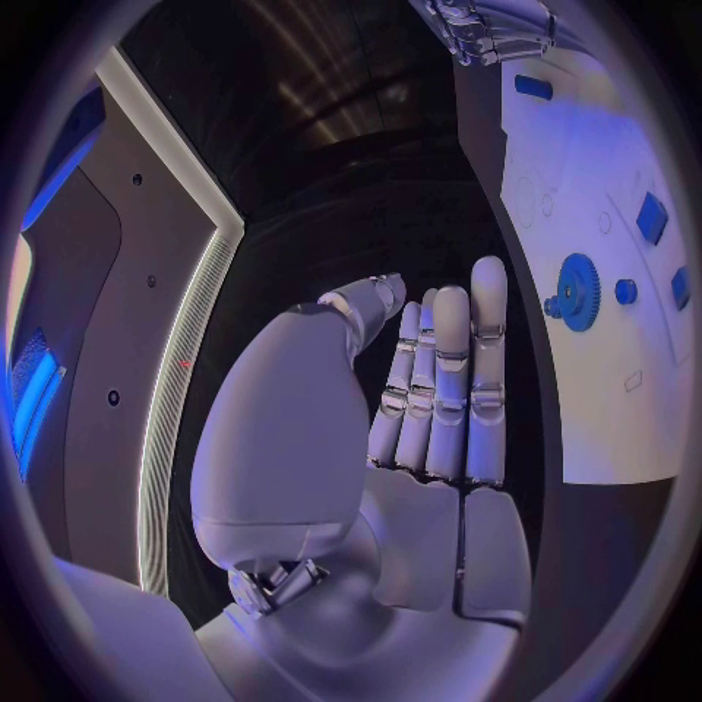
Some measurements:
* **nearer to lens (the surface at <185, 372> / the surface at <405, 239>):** The surface at <405, 239>.
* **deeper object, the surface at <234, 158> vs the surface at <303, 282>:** The surface at <234, 158>.
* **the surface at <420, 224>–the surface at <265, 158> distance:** 1285 mm.
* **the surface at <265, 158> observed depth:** 1175 mm.
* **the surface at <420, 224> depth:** 807 mm.
